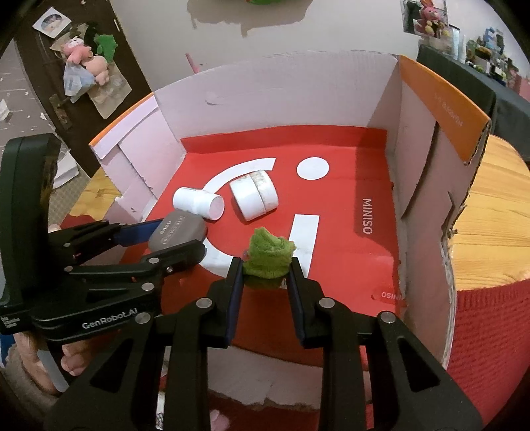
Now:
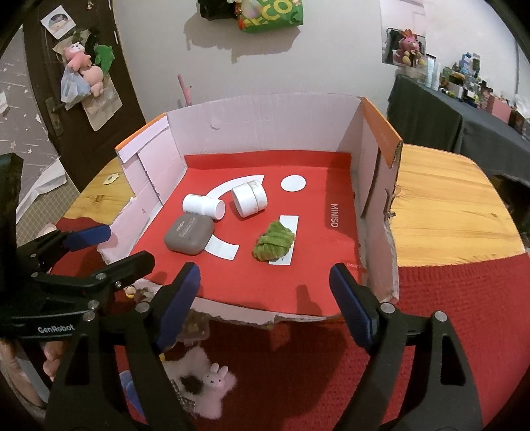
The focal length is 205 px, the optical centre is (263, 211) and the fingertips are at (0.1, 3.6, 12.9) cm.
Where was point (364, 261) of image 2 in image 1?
[404, 286]
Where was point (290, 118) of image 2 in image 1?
[305, 84]
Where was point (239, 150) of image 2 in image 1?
[246, 128]
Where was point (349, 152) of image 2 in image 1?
[385, 127]
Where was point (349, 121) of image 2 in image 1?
[383, 86]
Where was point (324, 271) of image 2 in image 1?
[351, 300]
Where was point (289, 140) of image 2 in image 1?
[306, 113]
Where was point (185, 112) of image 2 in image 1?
[175, 88]
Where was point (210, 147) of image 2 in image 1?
[210, 127]
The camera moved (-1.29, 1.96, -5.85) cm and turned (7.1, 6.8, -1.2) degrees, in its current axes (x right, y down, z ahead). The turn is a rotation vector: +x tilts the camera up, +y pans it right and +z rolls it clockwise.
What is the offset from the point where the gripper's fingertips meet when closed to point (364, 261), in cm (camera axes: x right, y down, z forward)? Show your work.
In image 1: (404, 286)
Lens distortion: too large to triangulate
Estimated depth ≈ 17.0 cm
Right of the camera ≈ 9.4 cm
Down from the camera ≈ 4.6 cm
Offset = (right, down, depth) − fingertips = (9.4, 4.6, 17.0) − (0.1, 3.6, 12.9) = (9.3, 1.0, 4.1) cm
Between the fingers? no
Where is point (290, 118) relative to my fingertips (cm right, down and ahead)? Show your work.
In image 1: (305, 84)
Lens distortion: too large to triangulate
Estimated depth ≈ 23.9 cm
Right of the camera ≈ 3.4 cm
Down from the camera ≈ -11.8 cm
Offset = (right, down, depth) − fingertips = (3.4, -11.8, 23.9) − (0.1, 3.6, 12.9) = (3.3, -15.4, 11.0) cm
Between the fingers? no
